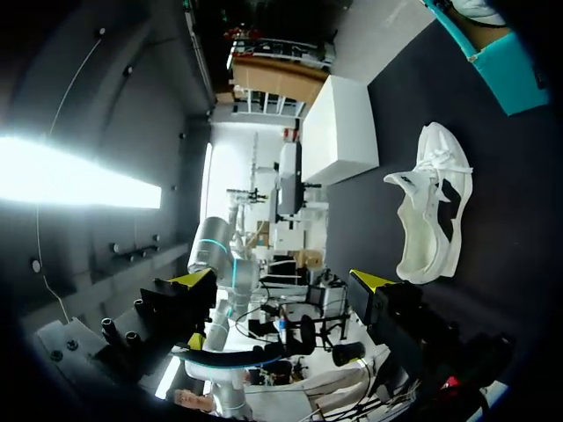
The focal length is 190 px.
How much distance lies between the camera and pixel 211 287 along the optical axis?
4.07 inches

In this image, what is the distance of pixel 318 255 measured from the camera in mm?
2977

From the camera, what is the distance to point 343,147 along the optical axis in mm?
461

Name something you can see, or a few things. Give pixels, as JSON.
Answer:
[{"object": "shoebox", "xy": [493, 53]}]

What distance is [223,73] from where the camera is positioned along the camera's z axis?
12.699 ft

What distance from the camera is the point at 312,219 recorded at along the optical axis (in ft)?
11.610

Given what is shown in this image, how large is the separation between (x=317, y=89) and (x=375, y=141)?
3.204 meters

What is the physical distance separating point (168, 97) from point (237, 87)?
1.600 m

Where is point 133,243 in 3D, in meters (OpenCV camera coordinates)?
(-2.642, 0.646, 2.463)

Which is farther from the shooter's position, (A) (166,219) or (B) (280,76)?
(A) (166,219)

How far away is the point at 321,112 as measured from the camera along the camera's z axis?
0.572 metres

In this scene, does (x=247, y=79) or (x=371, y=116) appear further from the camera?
(x=247, y=79)

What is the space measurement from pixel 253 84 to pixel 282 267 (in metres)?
3.984

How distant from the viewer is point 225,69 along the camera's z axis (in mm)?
3771

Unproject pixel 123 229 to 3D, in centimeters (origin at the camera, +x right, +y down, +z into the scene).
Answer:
(-258.3, 35.1, 218.7)

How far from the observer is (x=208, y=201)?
4.670 meters

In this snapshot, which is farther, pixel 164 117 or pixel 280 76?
pixel 164 117

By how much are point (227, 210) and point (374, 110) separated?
60.38 inches
